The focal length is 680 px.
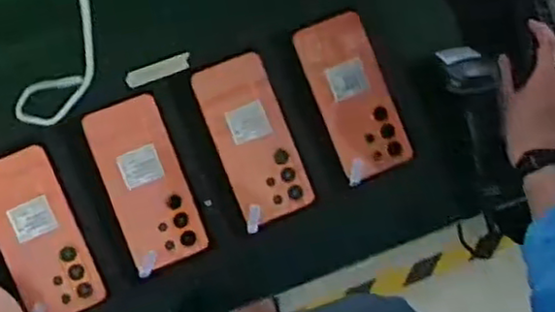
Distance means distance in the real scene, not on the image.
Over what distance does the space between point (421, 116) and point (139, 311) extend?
0.349m

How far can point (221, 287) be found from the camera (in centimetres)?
68.2

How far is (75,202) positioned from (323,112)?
0.267m

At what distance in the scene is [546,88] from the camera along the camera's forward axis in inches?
29.26

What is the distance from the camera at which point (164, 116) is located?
68.0 centimetres

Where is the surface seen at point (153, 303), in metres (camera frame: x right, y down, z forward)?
(-0.123, 0.147, 0.675)

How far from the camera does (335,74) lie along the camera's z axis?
2.301 feet

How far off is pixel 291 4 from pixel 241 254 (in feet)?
0.867

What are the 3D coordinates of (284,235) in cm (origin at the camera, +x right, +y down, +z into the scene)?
(0.7, 8.1, 69.5)

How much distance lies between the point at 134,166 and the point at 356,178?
227mm

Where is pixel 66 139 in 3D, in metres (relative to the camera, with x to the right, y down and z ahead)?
(-0.210, -0.017, 0.667)

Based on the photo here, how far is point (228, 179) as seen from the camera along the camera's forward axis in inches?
27.25

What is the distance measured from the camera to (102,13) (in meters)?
0.654

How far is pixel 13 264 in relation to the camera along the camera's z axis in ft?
2.154

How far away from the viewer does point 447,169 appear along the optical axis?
708 mm

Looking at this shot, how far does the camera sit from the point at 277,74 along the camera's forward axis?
701mm

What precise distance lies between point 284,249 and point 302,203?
5.0 cm

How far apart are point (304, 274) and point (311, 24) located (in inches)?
10.13
